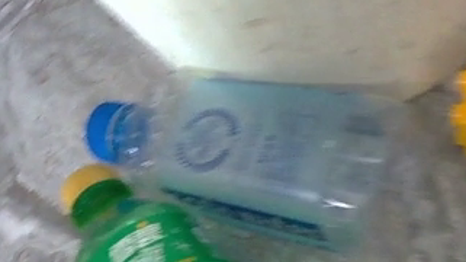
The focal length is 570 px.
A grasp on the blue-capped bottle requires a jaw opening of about 58 mm.
